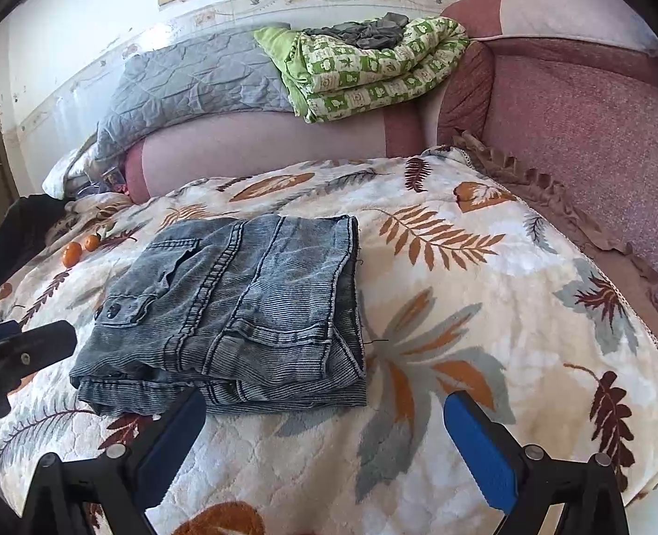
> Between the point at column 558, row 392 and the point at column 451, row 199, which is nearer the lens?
The point at column 558, row 392 is nearer the lens.
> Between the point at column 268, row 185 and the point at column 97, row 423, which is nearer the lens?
The point at column 97, row 423 is nearer the lens.
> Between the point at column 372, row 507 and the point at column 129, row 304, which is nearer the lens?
The point at column 372, row 507 is nearer the lens.
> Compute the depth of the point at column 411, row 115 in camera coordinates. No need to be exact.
Close to 25 inches.
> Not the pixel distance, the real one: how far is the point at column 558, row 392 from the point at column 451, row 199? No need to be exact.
Somewhere around 13 inches.
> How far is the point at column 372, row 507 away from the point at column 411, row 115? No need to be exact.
Looks like 30 inches.
